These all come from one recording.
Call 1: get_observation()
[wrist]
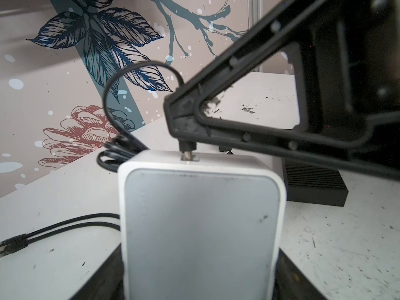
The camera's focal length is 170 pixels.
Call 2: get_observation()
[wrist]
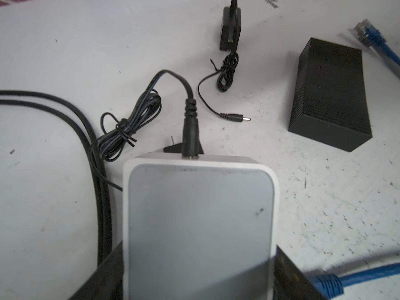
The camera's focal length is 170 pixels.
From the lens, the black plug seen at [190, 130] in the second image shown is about 8.4 cm away.
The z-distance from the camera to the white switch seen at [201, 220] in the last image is 7.4 cm.
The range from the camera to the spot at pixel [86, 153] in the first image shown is 51.0 cm.
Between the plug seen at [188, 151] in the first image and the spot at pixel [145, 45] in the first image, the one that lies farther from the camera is the spot at pixel [145, 45] in the first image.
